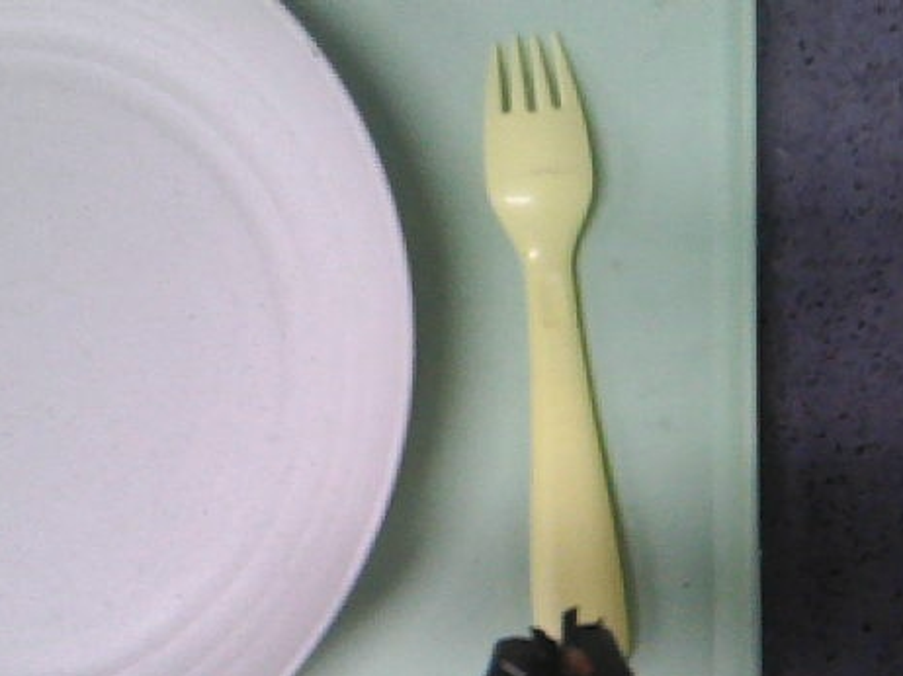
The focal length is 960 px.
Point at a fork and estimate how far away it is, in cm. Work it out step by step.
Position in the image: (538, 161)
Opposite edges: (525, 46), (588, 619)
Size in the image = sqrt((588 - 525)^2 + (619 - 46)^2) = 576 px
Real size ≈ 14.1 cm
Depth = focal length * real size / size in the image = 960 * 14.1 / 576 = 23.5 cm
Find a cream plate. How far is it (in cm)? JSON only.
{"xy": [165, 284], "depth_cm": 23.9}
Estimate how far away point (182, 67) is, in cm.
23.6
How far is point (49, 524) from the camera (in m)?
0.236
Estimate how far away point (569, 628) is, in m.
0.214
